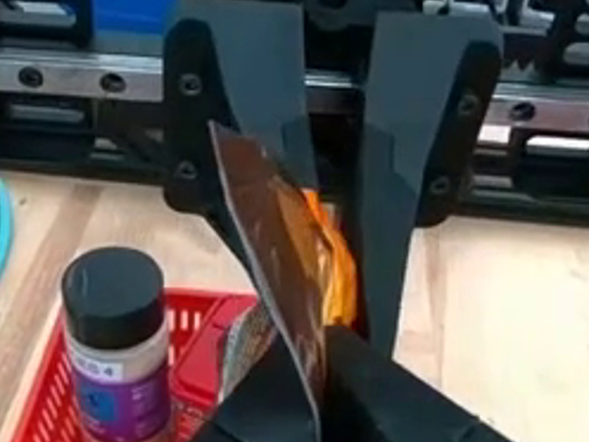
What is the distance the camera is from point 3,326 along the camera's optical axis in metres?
0.451

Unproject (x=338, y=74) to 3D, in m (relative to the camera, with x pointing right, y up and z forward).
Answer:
(0.010, 0.035, 0.188)

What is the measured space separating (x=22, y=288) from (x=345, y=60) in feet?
1.156

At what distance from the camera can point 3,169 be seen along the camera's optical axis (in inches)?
22.50

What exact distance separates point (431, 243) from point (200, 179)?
1.236ft

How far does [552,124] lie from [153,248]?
0.361 m

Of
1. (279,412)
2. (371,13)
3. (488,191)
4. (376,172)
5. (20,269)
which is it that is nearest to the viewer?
(279,412)

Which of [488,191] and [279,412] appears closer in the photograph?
[279,412]

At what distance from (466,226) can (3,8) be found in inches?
16.90

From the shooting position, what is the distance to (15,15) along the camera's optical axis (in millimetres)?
183

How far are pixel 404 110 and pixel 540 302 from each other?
1.239 feet

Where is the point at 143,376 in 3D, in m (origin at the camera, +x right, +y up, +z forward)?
(-0.065, -0.067, 0.327)

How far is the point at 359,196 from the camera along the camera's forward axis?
5.89 inches

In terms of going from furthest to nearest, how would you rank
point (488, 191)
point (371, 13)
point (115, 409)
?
point (488, 191)
point (115, 409)
point (371, 13)

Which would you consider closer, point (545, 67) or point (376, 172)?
point (376, 172)

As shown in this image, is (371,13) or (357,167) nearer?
(357,167)

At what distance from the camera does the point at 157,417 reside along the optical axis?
1.128ft

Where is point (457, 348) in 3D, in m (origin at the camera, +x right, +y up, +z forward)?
(0.096, -0.076, 0.469)

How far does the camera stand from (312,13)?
0.184m

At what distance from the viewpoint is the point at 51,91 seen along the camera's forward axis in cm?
18.5

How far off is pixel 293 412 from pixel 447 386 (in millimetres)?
385

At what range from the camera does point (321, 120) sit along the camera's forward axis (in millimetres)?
194

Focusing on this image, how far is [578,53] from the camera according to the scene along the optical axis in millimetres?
196
